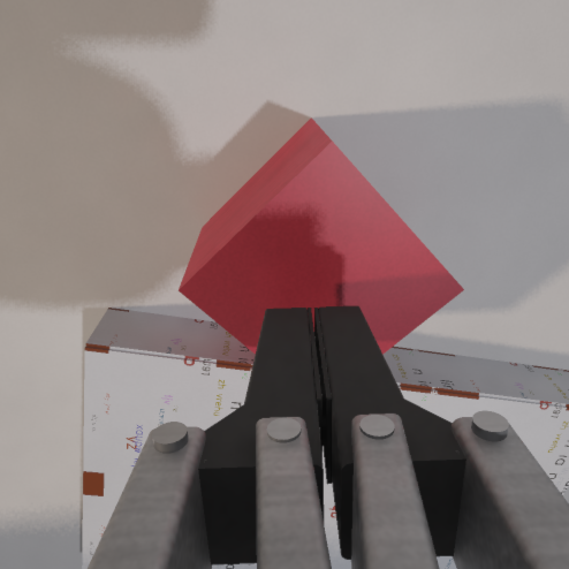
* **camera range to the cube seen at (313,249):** 11.4 centimetres.
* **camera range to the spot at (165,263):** 16.8 centimetres.
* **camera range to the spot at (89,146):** 15.1 centimetres.
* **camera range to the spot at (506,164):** 15.8 centimetres.
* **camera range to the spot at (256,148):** 15.3 centimetres.
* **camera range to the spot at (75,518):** 21.8 centimetres.
